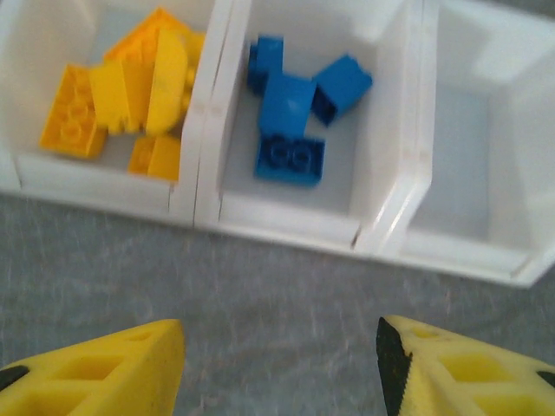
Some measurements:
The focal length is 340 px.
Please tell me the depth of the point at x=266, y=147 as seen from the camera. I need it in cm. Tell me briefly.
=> 24.4 cm.
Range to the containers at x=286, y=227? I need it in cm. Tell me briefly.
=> Somewhere near 21.9 cm.
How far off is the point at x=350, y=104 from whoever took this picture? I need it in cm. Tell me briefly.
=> That's 25.8 cm.
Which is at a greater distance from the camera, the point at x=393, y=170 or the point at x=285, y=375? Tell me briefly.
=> I think the point at x=285, y=375.
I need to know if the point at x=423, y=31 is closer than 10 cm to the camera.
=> nope
